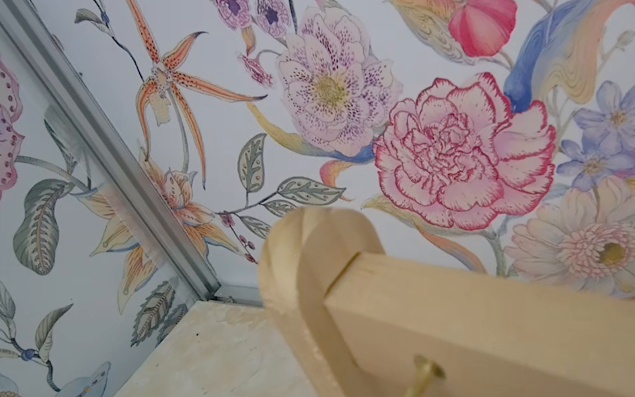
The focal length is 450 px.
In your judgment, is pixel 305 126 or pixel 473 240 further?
pixel 305 126

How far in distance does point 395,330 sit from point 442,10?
276mm

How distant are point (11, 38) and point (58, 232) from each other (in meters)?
0.200

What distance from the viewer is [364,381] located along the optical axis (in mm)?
99

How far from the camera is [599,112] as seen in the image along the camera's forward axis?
28.0 cm

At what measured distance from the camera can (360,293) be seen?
0.088m

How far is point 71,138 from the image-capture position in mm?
609

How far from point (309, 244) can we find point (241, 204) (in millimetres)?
475

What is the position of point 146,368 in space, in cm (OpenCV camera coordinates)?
(-21.3, 20.3, 58.8)

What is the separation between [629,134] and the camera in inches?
10.85

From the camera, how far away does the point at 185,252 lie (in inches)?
26.65

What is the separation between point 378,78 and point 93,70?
364 millimetres

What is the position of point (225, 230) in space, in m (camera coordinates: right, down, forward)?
(-0.116, 0.042, 0.613)

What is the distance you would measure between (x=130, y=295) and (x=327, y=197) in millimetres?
343

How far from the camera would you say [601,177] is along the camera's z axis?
0.980 ft

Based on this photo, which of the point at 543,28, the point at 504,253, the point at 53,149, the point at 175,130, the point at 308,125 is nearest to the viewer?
the point at 543,28

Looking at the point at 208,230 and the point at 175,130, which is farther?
the point at 208,230

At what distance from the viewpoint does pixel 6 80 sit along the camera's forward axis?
56.5cm

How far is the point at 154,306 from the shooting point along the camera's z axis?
671 millimetres

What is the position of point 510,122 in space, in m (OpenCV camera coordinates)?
(0.141, -0.051, 0.318)

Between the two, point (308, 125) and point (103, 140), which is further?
point (103, 140)

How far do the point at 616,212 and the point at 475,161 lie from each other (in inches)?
4.30

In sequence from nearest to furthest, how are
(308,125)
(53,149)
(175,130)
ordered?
(308,125), (175,130), (53,149)
